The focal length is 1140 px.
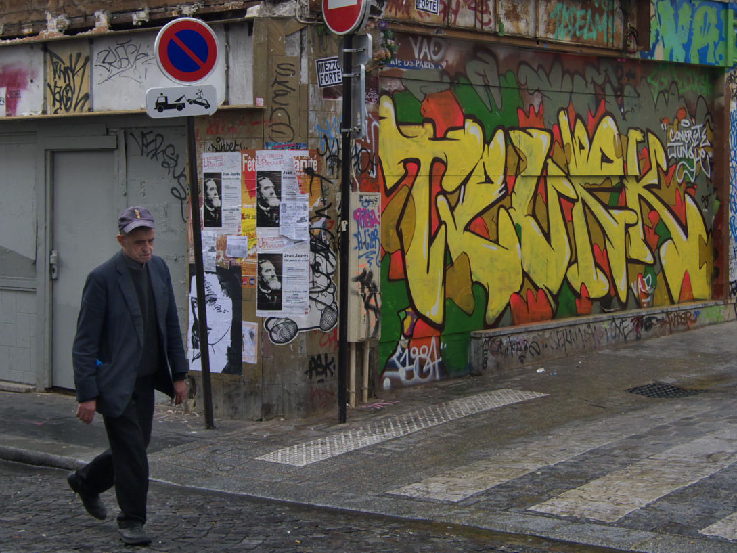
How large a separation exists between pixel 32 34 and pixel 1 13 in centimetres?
56

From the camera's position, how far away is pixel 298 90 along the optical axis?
9.23m

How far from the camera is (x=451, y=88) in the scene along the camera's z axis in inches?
424

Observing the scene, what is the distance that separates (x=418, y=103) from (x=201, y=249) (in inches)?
99.6

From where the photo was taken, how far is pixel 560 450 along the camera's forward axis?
802 cm

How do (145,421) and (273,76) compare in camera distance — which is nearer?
(145,421)

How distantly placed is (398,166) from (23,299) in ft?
13.0

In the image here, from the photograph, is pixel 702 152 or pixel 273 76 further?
pixel 702 152

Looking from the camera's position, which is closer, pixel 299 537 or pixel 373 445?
pixel 299 537

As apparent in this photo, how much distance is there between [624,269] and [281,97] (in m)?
5.24

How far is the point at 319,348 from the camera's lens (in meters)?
9.46

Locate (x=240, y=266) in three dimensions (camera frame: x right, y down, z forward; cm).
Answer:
(-106, -8, 950)

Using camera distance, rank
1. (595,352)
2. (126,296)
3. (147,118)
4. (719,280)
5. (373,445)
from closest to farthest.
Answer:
(126,296) < (373,445) < (147,118) < (595,352) < (719,280)

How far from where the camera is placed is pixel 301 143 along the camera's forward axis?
926 cm

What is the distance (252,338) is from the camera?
373 inches

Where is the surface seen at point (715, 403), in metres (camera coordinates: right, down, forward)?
(2.84, 1.03, 9.42)

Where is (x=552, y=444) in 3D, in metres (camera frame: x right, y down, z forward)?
(1.32, 1.20, 8.23)

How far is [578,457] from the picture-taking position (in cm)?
779

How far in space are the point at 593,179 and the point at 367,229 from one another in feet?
11.9

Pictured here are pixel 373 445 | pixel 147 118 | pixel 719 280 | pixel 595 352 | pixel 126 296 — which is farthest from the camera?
pixel 719 280

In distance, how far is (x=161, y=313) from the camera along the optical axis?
6.35 meters

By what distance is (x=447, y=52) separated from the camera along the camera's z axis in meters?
10.7

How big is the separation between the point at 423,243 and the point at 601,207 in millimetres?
2903
